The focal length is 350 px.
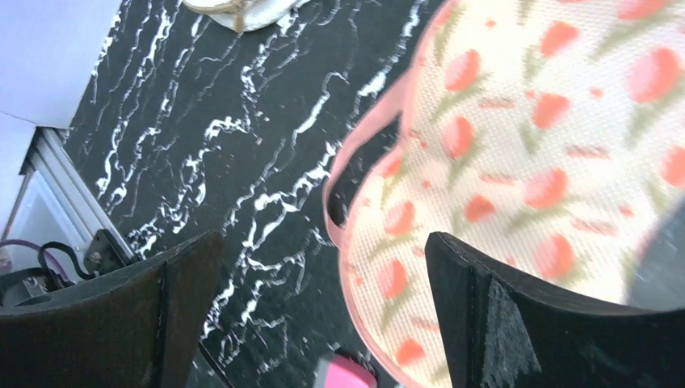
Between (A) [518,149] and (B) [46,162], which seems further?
(B) [46,162]

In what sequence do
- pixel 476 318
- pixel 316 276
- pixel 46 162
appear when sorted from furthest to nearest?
pixel 46 162
pixel 316 276
pixel 476 318

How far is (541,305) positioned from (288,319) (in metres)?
0.314

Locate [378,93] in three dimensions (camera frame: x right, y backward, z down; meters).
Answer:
(0.031, -0.308, -0.092)

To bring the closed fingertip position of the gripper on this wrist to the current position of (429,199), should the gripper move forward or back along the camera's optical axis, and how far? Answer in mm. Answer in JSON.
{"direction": "forward", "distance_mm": 117}

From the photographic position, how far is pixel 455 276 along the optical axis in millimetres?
114

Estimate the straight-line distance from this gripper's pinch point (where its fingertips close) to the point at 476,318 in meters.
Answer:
0.071

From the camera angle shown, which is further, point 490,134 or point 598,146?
point 490,134

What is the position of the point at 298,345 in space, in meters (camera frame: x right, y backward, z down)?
(-0.044, -0.345, 0.146)

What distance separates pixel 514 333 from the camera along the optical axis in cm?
7.7

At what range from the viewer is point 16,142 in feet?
1.767

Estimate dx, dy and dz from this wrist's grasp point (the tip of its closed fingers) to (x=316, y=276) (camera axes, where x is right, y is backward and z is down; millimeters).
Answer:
(-17, -186, 58)

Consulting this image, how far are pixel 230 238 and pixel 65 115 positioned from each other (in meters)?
0.373

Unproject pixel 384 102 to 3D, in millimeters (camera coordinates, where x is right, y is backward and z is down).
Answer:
(36, -299, -81)

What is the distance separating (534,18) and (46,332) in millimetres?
275

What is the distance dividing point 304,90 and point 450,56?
148mm

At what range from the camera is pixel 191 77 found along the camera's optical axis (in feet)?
1.338

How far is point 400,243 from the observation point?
27.1 cm

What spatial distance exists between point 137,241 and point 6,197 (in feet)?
1.072

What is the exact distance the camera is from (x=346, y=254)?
0.916 feet

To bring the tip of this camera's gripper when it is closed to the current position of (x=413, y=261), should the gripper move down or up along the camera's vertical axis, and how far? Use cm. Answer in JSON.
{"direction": "down", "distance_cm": 3.2}

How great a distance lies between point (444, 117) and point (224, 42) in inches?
10.56

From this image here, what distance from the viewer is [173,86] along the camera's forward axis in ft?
1.383

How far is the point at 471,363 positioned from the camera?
102 mm

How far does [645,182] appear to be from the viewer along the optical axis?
7.91 inches

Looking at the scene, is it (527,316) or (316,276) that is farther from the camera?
(316,276)

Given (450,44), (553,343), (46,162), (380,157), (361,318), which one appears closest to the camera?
(553,343)
